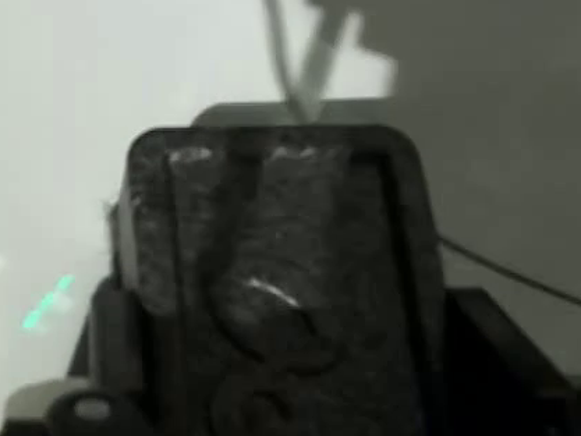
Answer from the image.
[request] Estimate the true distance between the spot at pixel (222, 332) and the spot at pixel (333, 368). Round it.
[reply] 2 cm
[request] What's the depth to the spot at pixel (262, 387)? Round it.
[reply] 15 cm
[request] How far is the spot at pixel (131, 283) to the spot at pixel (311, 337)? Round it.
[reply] 3 cm
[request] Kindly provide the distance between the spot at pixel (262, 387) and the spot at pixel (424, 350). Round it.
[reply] 3 cm
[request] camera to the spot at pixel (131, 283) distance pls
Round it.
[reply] 16 cm
